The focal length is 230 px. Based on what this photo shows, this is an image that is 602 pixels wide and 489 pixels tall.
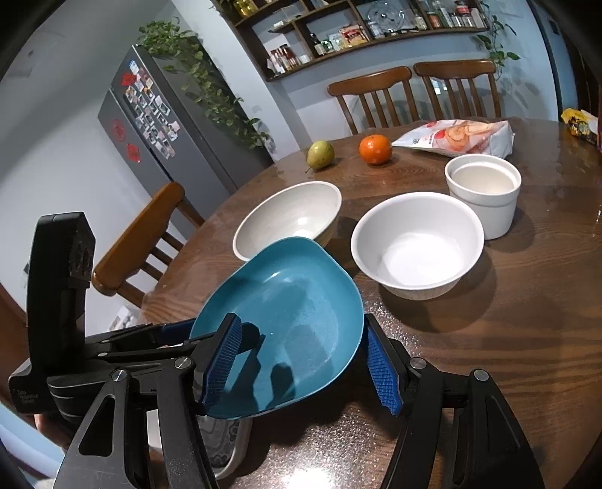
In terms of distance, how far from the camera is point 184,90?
0.897 meters

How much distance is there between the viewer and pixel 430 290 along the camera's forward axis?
138 millimetres

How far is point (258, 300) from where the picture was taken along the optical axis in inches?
7.18

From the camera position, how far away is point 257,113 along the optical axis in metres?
1.197

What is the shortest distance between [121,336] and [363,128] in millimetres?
1419

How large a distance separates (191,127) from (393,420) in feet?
4.329

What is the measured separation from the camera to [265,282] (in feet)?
0.619

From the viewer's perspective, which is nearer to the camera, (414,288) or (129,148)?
(414,288)

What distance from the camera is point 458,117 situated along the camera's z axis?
77.5 centimetres

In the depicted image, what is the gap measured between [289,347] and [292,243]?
2.98 inches

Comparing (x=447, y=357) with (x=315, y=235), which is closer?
(x=447, y=357)

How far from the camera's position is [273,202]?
315mm

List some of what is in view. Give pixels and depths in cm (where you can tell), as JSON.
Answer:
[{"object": "fridge", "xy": [158, 124], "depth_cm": 95.8}, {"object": "white ramekin", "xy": [483, 187], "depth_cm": 19.1}, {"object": "white bowl", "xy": [418, 245], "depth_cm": 21.1}, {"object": "wall shelf", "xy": [370, 43]}]

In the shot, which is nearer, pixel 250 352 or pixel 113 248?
pixel 250 352

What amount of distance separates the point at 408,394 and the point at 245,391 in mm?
103

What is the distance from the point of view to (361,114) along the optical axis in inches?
44.04

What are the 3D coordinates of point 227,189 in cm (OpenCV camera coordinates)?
(-39.5, -37.5, 120.8)

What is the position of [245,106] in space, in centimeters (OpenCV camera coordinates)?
(-33.0, -92.5, 117.7)
